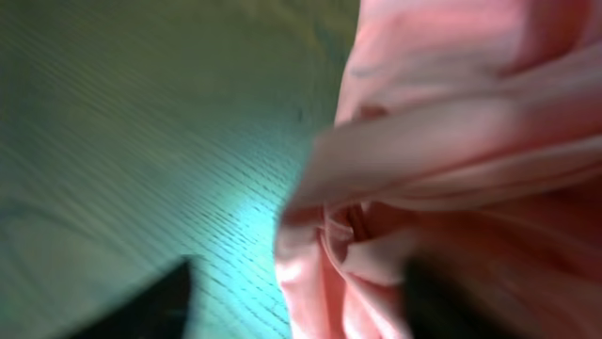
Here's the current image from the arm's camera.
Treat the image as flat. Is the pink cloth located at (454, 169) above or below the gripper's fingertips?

In the image, the pink cloth located at (454, 169) is above the gripper's fingertips.

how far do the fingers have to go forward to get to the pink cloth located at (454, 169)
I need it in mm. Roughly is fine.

The pink cloth located at (454, 169): 38mm.

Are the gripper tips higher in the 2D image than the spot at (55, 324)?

Yes.

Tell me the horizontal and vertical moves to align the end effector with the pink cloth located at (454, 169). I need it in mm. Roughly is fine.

Go 62mm to the right and 20mm up.

